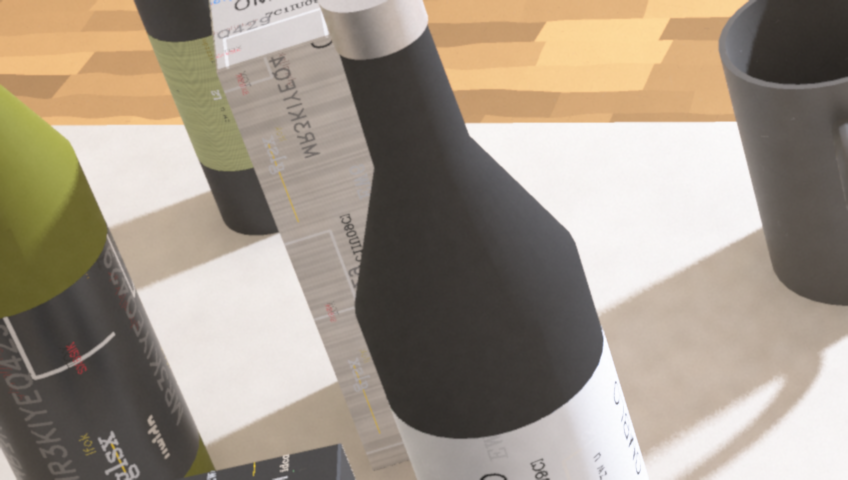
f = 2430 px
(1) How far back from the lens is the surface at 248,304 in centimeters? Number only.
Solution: 114.9
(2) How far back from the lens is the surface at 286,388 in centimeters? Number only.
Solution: 108.9
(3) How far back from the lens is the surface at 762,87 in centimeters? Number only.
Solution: 97.2
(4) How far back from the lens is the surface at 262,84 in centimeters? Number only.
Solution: 91.5
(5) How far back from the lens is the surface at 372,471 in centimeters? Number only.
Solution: 102.6
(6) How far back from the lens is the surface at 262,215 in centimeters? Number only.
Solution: 118.5
